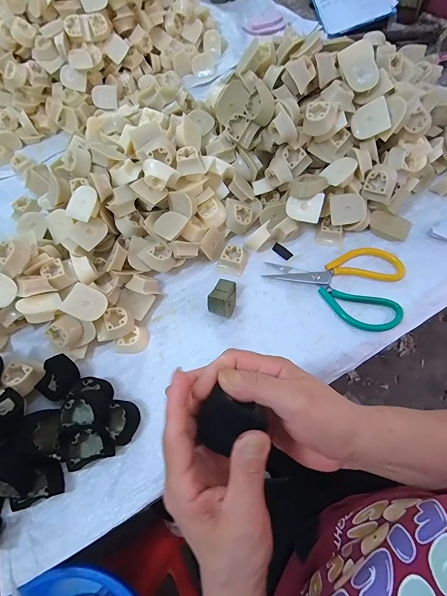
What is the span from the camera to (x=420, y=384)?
1.034 m

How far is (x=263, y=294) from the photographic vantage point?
46.2cm

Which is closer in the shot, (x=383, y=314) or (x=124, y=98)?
(x=383, y=314)

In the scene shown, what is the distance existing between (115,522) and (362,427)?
11.52 inches

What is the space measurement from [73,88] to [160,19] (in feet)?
0.766

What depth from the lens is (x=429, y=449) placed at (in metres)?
0.234

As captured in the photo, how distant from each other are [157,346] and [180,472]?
0.818 ft

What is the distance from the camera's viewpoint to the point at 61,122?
61.6 cm

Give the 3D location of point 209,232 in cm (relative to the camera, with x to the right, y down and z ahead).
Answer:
(-2.0, -9.6, 47.0)

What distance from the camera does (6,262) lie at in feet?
1.302

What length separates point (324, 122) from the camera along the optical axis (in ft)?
1.394

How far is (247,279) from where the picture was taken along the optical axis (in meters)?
0.474

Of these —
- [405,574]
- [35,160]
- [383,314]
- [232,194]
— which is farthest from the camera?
[35,160]

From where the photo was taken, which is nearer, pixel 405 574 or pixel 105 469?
pixel 405 574

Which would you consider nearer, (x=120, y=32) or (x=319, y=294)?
(x=319, y=294)

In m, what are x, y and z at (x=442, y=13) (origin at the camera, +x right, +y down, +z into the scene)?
(0.468, -0.608, 0.686)

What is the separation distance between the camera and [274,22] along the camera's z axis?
0.748 m

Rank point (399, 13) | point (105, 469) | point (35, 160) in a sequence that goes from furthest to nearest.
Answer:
point (399, 13), point (35, 160), point (105, 469)

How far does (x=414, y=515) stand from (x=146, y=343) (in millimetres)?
339

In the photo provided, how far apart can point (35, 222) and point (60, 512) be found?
1.304 feet

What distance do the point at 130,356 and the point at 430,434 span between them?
349 millimetres

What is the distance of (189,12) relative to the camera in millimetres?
667

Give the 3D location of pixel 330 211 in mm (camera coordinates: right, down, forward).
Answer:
(156, -126, 466)
